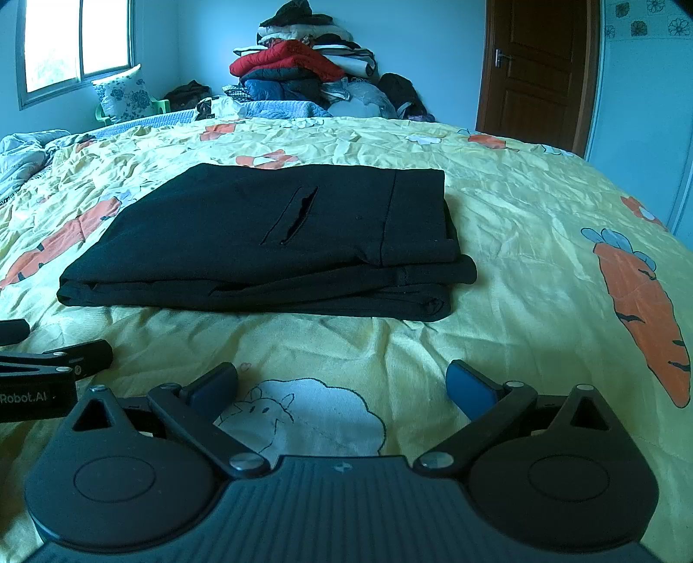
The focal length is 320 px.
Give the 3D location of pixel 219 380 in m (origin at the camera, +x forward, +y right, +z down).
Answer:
(0.112, -0.047, 0.034)

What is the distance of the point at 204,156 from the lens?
429 millimetres

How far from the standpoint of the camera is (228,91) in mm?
1525

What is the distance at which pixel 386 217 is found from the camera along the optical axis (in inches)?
7.82

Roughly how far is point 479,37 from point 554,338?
2.441 metres

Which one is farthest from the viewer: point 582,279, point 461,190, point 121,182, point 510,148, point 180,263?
point 510,148

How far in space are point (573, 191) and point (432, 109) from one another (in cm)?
207.1

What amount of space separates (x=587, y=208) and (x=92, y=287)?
48.9 cm

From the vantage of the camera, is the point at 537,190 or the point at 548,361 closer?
the point at 548,361

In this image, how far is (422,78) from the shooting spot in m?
1.888

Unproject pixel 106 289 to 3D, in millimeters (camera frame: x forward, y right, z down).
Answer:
(166, -154, -1)

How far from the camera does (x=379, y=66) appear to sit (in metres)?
1.898

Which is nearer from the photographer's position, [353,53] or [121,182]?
[121,182]

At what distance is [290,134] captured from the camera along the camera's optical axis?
0.518 meters

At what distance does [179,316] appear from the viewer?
0.166m

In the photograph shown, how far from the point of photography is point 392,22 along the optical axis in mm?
1666

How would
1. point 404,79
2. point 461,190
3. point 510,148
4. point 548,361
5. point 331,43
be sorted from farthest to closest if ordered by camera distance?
1. point 404,79
2. point 331,43
3. point 510,148
4. point 461,190
5. point 548,361

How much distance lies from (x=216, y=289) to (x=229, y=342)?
29 millimetres

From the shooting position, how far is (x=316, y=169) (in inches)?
9.89

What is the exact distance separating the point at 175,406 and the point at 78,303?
0.172 m

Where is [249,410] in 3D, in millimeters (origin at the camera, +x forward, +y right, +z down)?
(124, -40, 50)

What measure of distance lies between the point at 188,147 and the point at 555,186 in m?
0.594

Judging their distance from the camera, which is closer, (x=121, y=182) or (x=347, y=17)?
(x=121, y=182)
